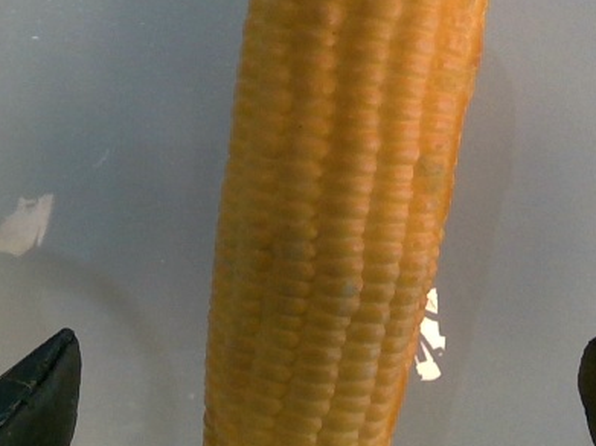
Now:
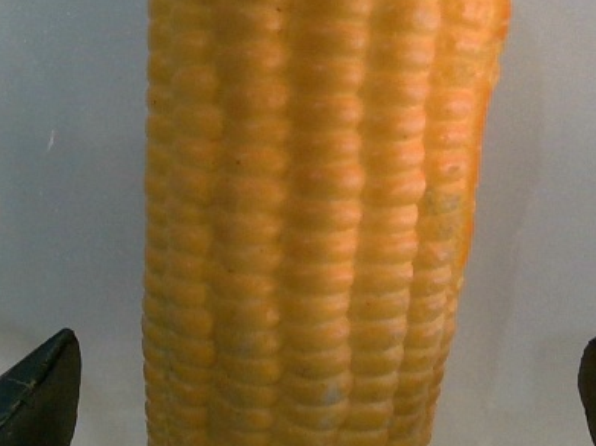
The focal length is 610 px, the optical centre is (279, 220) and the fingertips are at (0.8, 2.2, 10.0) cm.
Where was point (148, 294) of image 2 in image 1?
[225, 223]
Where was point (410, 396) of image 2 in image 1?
[402, 305]
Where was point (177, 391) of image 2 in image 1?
[241, 289]
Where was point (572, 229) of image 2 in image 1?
[535, 223]
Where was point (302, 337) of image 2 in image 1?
[332, 247]
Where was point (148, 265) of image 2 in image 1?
[226, 204]
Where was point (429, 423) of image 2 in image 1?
[413, 335]
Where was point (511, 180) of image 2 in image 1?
[492, 182]
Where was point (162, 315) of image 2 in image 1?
[233, 238]
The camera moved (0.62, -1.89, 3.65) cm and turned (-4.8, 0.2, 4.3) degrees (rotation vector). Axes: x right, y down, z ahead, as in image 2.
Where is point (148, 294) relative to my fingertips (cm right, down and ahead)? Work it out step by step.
Same point in image 1: (225, 223)
Lens distortion: small
With the camera's turn undone = (225, 223) rotated by (4.8, -0.2, -4.3) degrees = (221, 176)
Disparity in y = 176 − 294 = -118 px
Pixels from centre = 176 − 220 = -44 px
Depth = (focal length × move down − pixels from centre × move ahead) ÷ disparity = (610 × (-1.89) − (-44) × 3.65) ÷ (-118) = (-1152.9 − (-160.6)) ÷ (-118) = -992.3 ÷ (-118) = 8.4 cm
Right of the camera = (x − centre x) × depth ÷ focal length = (148 − 279) × 8.4 ÷ 610 = -1.8 cm
Down from the camera = (y − centre y) × depth ÷ focal length = (294 − 220) × 8.4 ÷ 610 = 1.0 cm
From the fingertips = (right, down, depth) − fingertips = (-1.8, 1.0, 8.4) − (0.8, 2.2, 10.0) = (-2.6, -1.2, -1.6) cm
Between the fingers? no
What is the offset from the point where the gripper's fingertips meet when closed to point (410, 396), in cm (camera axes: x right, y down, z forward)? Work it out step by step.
Same point in image 1: (402, 305)
Lens distortion: small
With the camera's turn undone = (402, 305) rotated by (4.8, -0.2, -4.3) degrees = (403, 244)
Disparity in y = 244 − 396 = -152 px
Pixels from centre = 244 − 220 = 24 px
Depth = (focal length × move down − pixels from centre × move ahead) ÷ disparity = (610 × (-1.89) − 24 × 3.65) ÷ (-152) = (-1152.9 − 87.6) ÷ (-152) = -1240.5 ÷ (-152) = 8.2 cm
Right of the camera = (x − centre x) × depth ÷ focal length = (410 − 279) × 8.2 ÷ 610 = 1.8 cm
Down from the camera = (y − centre y) × depth ÷ focal length = (396 − 220) × 8.2 ÷ 610 = 2.4 cm
From the fingertips = (right, down, depth) − fingertips = (1.8, 2.4, 8.2) − (0.8, 2.2, 10.0) = (1.0, 0.2, -1.8) cm
Between the fingers? yes
